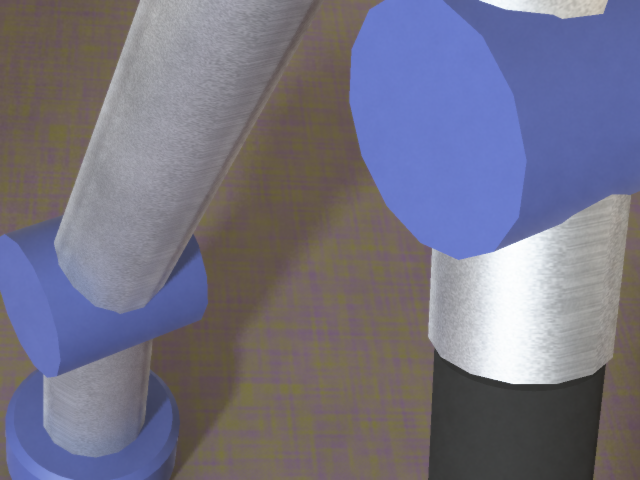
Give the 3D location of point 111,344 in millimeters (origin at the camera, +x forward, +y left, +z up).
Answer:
(536, 89, -45)

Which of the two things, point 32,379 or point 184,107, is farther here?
point 32,379

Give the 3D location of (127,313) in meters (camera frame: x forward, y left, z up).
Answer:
(0.531, 0.081, -0.031)

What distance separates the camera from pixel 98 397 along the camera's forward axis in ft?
1.889

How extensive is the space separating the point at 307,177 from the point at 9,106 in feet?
0.660

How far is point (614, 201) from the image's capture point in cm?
30.7

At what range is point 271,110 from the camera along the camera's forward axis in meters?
0.866

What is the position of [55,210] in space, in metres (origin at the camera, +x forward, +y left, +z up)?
(0.768, 0.161, 0.018)

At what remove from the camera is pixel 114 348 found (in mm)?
541

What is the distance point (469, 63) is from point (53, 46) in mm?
645

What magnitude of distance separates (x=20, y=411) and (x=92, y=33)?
358 millimetres

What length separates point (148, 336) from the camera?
0.551 meters

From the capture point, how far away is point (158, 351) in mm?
705

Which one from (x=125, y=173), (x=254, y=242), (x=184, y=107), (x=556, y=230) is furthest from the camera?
(x=254, y=242)

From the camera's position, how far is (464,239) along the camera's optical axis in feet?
0.985

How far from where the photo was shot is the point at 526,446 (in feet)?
1.084

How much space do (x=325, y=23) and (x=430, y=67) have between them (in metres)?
0.668

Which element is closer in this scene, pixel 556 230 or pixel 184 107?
pixel 556 230

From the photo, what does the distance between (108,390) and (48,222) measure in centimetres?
8.7

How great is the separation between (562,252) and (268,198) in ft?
1.668

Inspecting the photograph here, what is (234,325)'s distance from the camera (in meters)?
0.727

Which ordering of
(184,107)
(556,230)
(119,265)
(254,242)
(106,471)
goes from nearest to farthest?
(556,230) < (184,107) < (119,265) < (106,471) < (254,242)
